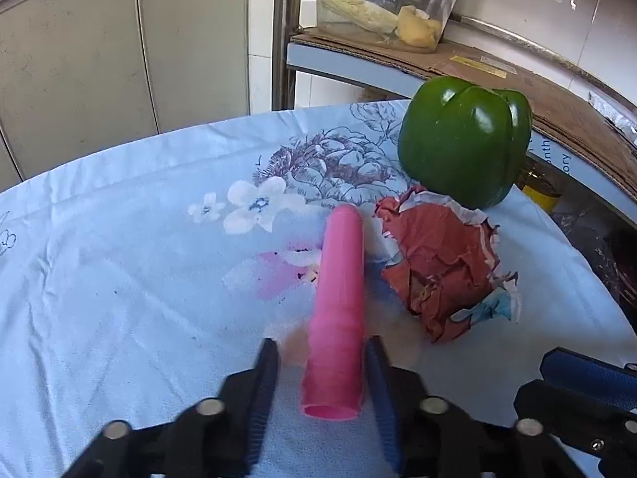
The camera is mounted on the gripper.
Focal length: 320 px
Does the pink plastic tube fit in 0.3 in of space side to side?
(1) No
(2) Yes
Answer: (1) No
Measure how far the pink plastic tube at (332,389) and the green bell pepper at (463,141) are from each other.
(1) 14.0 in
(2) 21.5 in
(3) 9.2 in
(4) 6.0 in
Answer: (4) 6.0 in
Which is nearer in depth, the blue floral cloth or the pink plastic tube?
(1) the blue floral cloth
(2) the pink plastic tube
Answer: (2) the pink plastic tube
